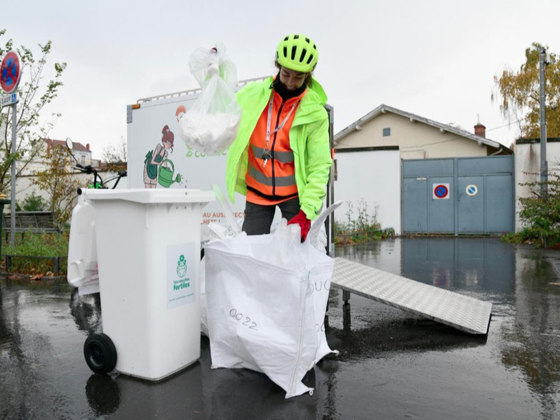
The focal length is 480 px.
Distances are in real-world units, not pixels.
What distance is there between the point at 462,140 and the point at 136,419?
68.7 feet

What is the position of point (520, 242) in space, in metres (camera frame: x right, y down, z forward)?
(6.71, 0.92, 13.46)

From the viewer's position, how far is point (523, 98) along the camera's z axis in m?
26.1

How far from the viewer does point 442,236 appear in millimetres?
16325

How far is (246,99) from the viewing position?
133 inches

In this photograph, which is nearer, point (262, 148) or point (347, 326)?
point (262, 148)

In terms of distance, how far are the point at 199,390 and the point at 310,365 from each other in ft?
2.26

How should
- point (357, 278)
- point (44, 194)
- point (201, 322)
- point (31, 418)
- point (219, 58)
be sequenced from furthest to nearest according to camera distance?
point (44, 194), point (357, 278), point (201, 322), point (219, 58), point (31, 418)

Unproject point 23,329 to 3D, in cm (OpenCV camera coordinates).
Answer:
(-233, 108, 428)

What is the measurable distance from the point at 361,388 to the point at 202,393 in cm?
97

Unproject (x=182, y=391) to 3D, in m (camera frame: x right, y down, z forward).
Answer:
(-0.59, 1.09, 2.86)

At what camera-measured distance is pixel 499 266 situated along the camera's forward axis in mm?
8622

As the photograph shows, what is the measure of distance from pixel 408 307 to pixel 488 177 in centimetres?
1383

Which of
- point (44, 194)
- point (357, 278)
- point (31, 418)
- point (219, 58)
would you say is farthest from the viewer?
point (44, 194)

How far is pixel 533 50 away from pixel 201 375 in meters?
33.3

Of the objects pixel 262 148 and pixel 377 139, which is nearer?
pixel 262 148

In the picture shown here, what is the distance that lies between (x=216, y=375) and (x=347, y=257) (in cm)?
696

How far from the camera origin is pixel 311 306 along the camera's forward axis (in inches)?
111

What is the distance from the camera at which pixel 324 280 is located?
3059mm

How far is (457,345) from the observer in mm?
3814

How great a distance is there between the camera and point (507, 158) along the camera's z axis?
1604 cm

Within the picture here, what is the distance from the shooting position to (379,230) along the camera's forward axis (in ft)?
53.2

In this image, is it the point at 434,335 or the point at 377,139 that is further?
the point at 377,139
